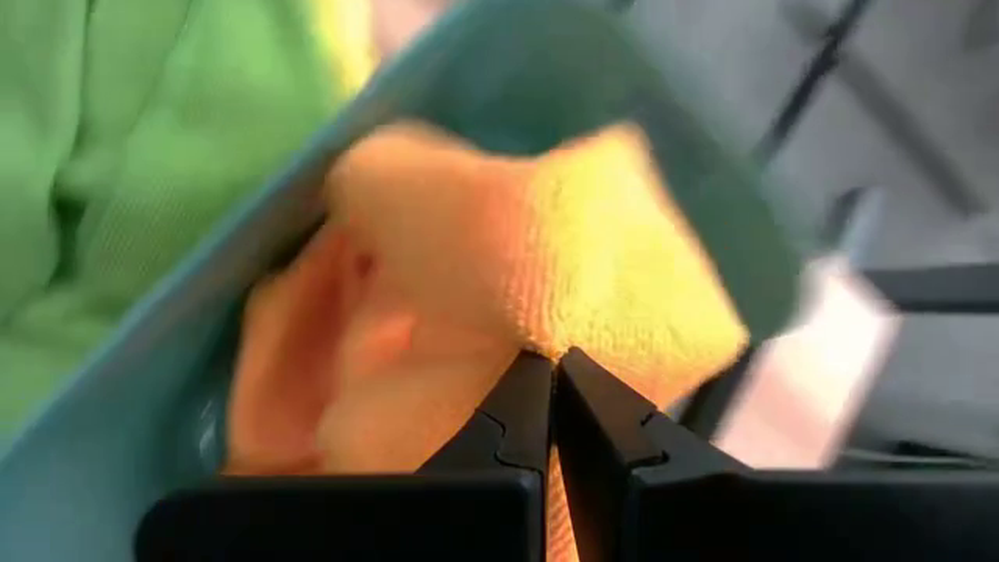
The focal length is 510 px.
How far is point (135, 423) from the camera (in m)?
0.163
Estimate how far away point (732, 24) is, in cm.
160.1
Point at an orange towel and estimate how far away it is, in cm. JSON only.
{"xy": [484, 255], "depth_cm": 11.5}
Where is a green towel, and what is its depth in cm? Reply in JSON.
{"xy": [167, 94], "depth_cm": 20.7}
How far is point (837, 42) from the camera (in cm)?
176.4
